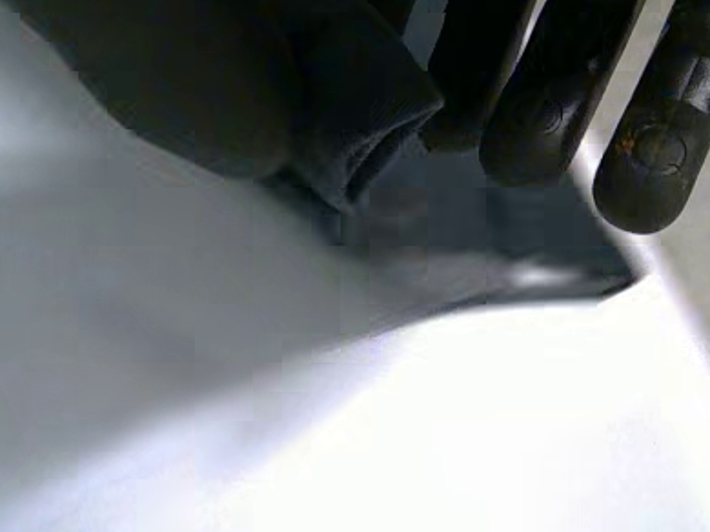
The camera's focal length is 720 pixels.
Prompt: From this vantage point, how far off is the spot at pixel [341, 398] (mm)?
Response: Estimated at 233 mm.

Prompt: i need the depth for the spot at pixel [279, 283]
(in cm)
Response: Roughly 23.4 cm from the viewpoint.

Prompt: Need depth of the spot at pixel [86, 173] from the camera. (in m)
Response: The camera is 0.198 m from the spot at pixel [86, 173].

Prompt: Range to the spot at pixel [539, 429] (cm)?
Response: Approximately 31.4 cm.

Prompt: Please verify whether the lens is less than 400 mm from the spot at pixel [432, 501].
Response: yes

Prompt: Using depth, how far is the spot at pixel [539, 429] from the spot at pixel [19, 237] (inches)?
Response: Looks like 8.8 in.

